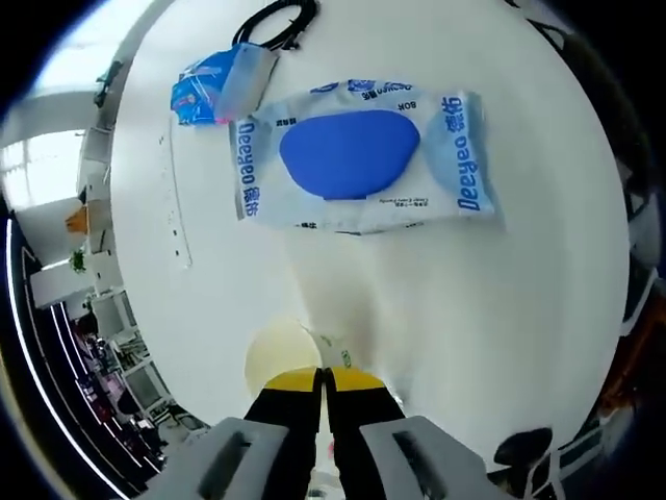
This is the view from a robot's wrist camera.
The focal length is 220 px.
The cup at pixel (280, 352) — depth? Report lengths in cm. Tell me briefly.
13.4 cm.
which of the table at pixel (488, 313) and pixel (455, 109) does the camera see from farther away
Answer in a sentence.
The farther one is the table at pixel (488, 313).
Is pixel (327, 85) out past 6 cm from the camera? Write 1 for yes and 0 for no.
1
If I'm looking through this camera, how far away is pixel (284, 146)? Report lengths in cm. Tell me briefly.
Somewhere near 16.4 cm.
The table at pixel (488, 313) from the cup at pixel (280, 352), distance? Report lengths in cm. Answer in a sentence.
It's about 16.8 cm.
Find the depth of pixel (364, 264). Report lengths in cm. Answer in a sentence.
I'd estimate 18.3 cm.
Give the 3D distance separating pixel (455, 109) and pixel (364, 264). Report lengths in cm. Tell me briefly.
Best guess: 14.7 cm.
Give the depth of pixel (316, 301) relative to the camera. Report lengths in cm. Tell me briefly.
21.1 cm or so.
